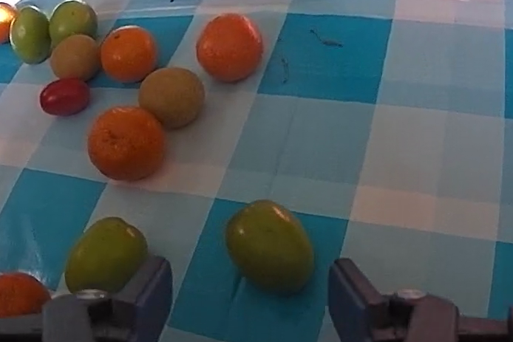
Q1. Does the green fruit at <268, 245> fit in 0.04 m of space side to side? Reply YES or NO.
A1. YES

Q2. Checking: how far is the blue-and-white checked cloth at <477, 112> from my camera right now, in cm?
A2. 22.0 cm.

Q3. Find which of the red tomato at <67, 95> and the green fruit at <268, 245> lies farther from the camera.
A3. It would be the red tomato.

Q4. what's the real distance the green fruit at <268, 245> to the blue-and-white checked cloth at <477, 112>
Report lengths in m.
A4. roughly 0.110 m

